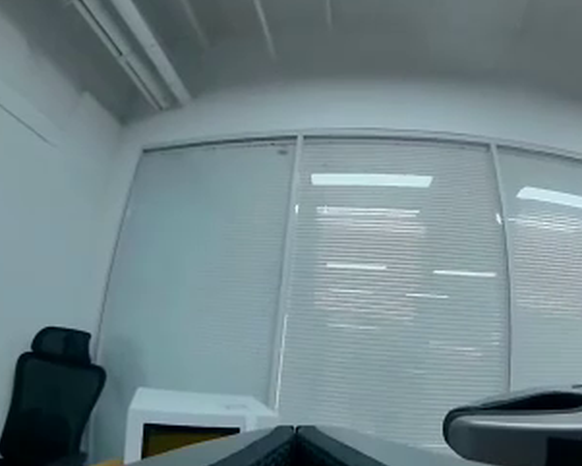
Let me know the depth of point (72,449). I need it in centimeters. 93.0
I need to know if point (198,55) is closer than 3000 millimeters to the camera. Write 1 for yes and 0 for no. 1
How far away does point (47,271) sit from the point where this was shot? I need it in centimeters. 139.6
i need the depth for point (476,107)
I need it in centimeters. 158.5
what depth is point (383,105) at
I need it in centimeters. 168.4
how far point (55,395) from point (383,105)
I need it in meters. 2.395
